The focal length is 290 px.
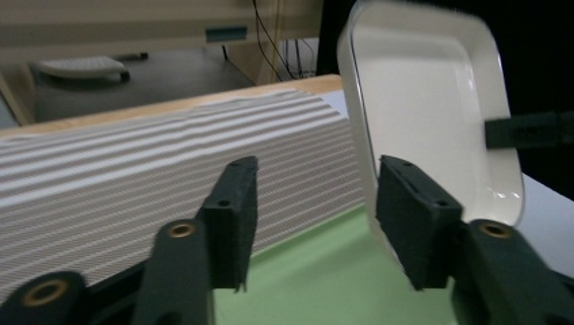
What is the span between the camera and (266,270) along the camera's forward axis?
24.5 cm

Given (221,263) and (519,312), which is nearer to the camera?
(519,312)

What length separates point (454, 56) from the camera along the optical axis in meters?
0.230

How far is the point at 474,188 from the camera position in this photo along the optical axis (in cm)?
21.5

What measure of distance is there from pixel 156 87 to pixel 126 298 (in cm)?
180.3

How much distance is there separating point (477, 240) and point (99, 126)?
0.449 m

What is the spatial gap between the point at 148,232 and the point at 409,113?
23.8 centimetres

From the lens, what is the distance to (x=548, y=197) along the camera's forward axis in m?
0.365

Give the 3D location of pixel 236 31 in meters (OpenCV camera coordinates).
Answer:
(-0.243, -0.629, 1.412)

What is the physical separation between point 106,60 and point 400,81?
1826mm

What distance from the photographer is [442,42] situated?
0.227 metres

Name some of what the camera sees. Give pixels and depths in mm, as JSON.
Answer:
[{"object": "tray", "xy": [318, 270], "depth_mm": 251}, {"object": "dish", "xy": [433, 102], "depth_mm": 214}, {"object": "striped mat", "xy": [136, 176], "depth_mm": 311}]

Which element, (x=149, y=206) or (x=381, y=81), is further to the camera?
(x=149, y=206)

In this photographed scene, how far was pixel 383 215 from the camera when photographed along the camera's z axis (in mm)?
93

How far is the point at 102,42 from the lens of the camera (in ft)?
3.830

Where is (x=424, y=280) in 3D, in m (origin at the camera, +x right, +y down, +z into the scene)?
(0.035, 0.030, 0.074)

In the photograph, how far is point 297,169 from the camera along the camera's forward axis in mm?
351
